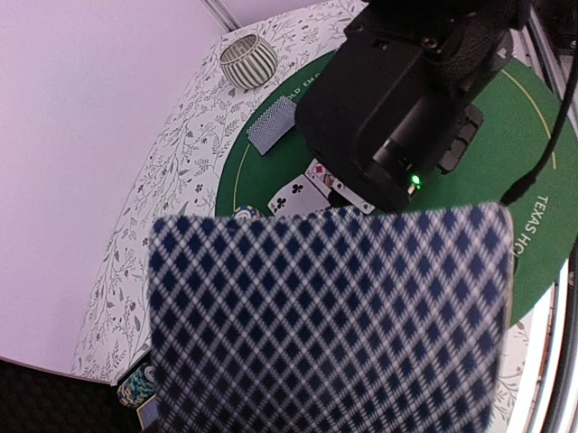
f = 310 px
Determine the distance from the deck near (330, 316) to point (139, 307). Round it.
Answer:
about 49 cm
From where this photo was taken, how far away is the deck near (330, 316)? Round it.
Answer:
about 5 cm
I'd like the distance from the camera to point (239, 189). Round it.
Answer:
about 44 cm
